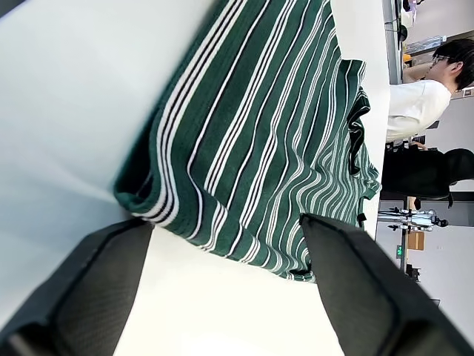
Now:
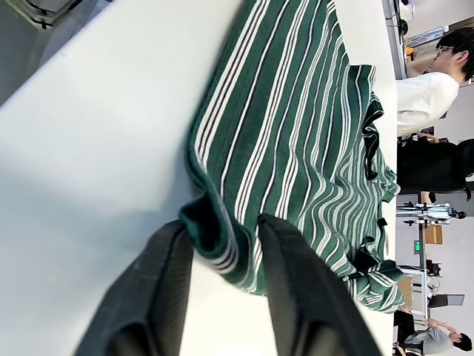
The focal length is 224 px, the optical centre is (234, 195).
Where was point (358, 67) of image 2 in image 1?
[349, 61]
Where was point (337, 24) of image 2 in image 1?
[331, 16]
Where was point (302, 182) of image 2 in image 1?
[280, 160]
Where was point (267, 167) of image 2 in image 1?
[246, 139]
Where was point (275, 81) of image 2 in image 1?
[261, 57]
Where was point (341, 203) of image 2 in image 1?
[321, 190]
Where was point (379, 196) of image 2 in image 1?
[360, 192]
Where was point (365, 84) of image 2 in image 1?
[354, 78]
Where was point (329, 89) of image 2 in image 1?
[318, 78]
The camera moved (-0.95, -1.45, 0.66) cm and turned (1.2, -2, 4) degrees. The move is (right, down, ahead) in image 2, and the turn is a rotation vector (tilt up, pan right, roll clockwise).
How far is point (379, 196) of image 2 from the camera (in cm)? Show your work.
In image 1: (360, 192)
Lens distortion: small
With the camera's turn undone = (360, 192) rotated by (-1.2, 2, -4) degrees = (370, 187)
Parallax in x = 370 - 379 = -9 px, too small to triangulate
Estimated depth ~ 42.3 cm
